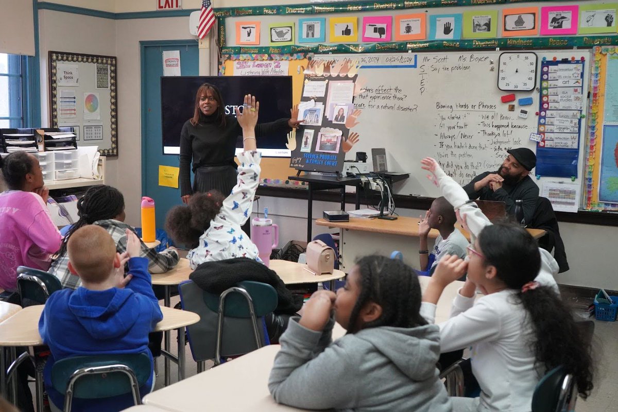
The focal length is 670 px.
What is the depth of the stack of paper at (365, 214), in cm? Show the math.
Edge pixels: (347, 213), (380, 213)
Actual size ≈ 23.7 cm
Size in pixels = 380 − 347 = 33 px
Distance from the camera = focal length × actual size / size in pixels = 670 × 23.7 / 33 = 481.2 cm
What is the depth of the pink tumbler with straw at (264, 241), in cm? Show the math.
Edge pixels: (266, 208), (266, 266)
Actual size ≈ 31.1 cm
Size in pixels = 266 − 208 = 58 px
Distance from the camera = focal length × actual size / size in pixels = 670 × 31.1 / 58 = 359.3 cm
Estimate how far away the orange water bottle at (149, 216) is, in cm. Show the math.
Edge pixels: (148, 196), (148, 242)
Actual size ≈ 26.7 cm
Size in pixels = 242 − 196 = 46 px
Distance from the camera = focal length × actual size / size in pixels = 670 × 26.7 / 46 = 388.9 cm
